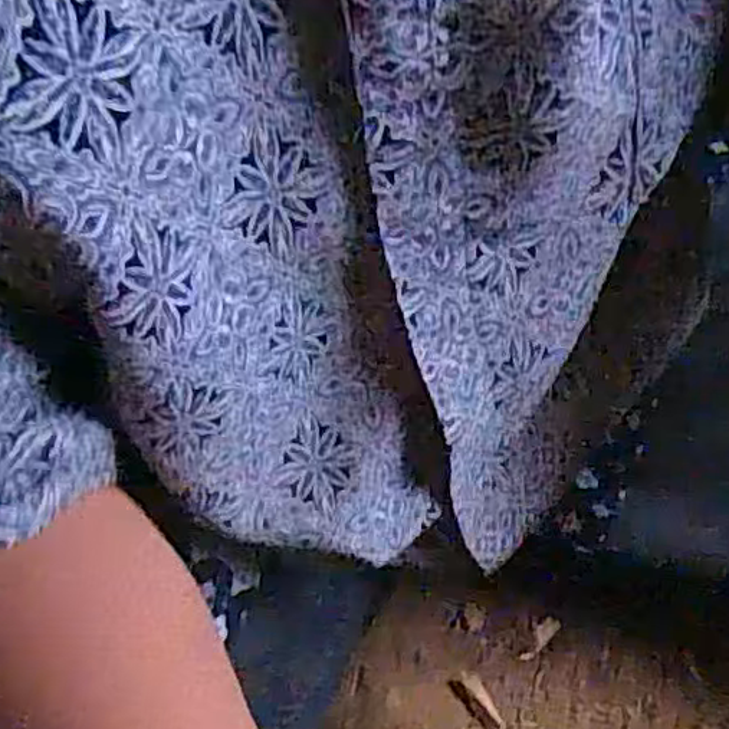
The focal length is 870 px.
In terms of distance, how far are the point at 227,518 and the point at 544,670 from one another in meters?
0.279

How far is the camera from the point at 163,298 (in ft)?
0.767

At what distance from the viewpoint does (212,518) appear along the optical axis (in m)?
0.312

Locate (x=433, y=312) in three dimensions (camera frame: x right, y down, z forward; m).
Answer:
(0.024, -0.016, 0.295)

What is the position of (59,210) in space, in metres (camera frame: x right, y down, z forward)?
(-0.064, -0.031, 0.202)

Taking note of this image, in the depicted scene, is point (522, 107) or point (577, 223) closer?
point (522, 107)

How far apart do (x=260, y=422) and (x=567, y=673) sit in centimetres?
30.7

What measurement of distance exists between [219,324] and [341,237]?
0.045 m

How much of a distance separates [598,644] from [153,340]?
1.283 feet

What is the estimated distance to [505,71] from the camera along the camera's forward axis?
238 millimetres

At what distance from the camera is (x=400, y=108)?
0.245 meters

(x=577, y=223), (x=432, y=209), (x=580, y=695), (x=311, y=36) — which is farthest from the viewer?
(x=580, y=695)

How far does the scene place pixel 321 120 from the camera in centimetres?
25.0

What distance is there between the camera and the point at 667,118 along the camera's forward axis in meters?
0.287

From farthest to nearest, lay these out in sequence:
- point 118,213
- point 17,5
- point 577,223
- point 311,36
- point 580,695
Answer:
1. point 580,695
2. point 577,223
3. point 311,36
4. point 118,213
5. point 17,5

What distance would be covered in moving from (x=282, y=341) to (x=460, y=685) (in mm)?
303

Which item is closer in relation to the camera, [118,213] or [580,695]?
[118,213]

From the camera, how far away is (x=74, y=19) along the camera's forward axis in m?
0.189

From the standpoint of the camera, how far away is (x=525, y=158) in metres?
0.258

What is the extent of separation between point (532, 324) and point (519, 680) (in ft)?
0.915

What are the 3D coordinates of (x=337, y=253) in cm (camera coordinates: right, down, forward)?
(-0.7, -3.2, 27.7)

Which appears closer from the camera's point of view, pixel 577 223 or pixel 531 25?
pixel 531 25

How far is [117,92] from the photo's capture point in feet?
0.667
